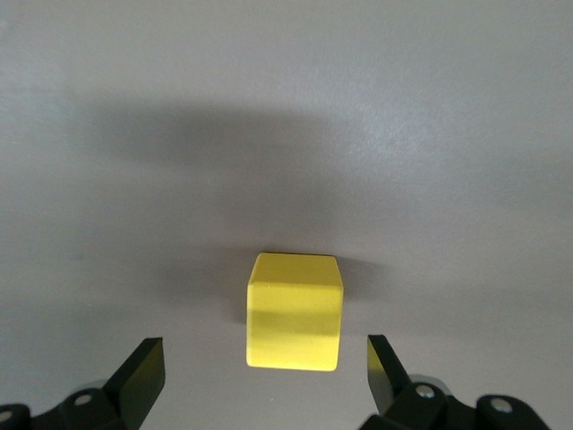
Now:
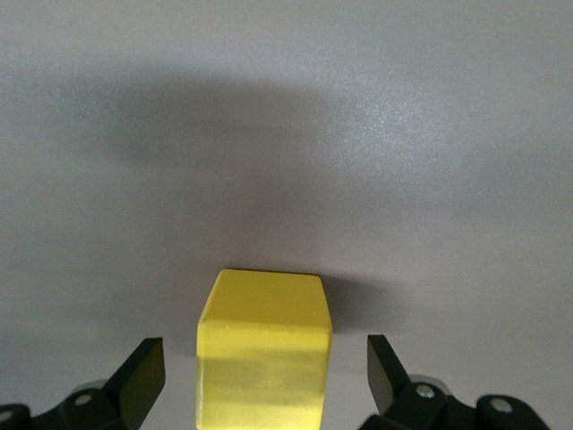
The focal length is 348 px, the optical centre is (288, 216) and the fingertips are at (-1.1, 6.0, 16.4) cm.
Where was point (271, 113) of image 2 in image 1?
[289, 133]
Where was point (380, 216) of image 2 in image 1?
[379, 208]
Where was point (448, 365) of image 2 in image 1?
[443, 329]
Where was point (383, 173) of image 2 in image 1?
[380, 175]
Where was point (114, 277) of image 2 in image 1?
[175, 259]
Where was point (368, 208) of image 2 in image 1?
[369, 202]
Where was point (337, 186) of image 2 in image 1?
[345, 187]
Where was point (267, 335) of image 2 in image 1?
[297, 291]
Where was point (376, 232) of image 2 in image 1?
[377, 221]
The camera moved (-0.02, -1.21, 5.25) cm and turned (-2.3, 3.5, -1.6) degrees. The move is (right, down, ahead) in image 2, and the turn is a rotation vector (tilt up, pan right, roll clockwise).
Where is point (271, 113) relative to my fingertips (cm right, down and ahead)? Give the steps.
Match in image 1: (289, 133)
Lens distortion: small
With the camera's turn undone = (289, 133) rotated by (2.3, -3.5, 1.6) degrees = (270, 118)
Disparity in y = 118 - 113 = 5 px, too small to triangulate
Depth by eye ≈ 14.8 cm
Right of the camera = (x - centre x) × depth / focal length = (271 - 288) × 14.8 / 348 = -0.7 cm
Down from the camera = (y - centre y) × depth / focal length = (113 - 216) × 14.8 / 348 = -4.4 cm
From the fingertips = (right, down, depth) - fingertips = (-0.7, -4.4, 14.8) - (-1.1, 6.0, 16.4) = (0.4, -10.4, -1.6) cm
Between the fingers? no
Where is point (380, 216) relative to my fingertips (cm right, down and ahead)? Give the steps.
Match in image 1: (379, 208)
Lens distortion: small
With the camera's turn undone = (379, 208) rotated by (2.3, -3.5, 1.6) degrees = (357, 196)
Disparity in x = 357 - 380 = -23 px
Pixels from centre = 357 - 288 = 69 px
Depth = (focal length × move right - pixels from centre × move ahead) / disparity = (348 × (-0.02) - 69 × 5.25) / (-23) = (-6.96 - 362.25) / (-23) = -369.21 / (-23) = 16.1 cm
Right of the camera = (x - centre x) × depth / focal length = (380 - 288) × 16.1 / 348 = 4.3 cm
Down from the camera = (y - centre y) × depth / focal length = (216 - 216) × 16.1 / 348 = 0.0 cm
From the fingertips = (right, down, depth) - fingertips = (4.3, 0.0, 16.1) - (-1.1, 6.0, 16.4) = (5.4, -6.0, -0.3) cm
Between the fingers? no
